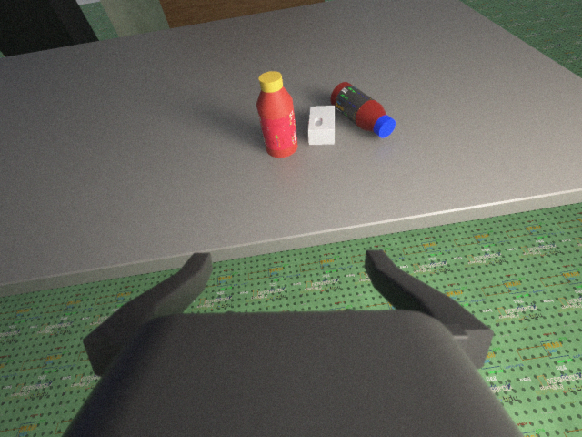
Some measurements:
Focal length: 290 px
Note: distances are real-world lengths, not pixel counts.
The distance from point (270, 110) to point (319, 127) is 4 in.
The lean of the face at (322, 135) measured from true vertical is 1°.
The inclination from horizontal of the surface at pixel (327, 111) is 0°.
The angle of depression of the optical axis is 51°.
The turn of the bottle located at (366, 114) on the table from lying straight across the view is 62°.
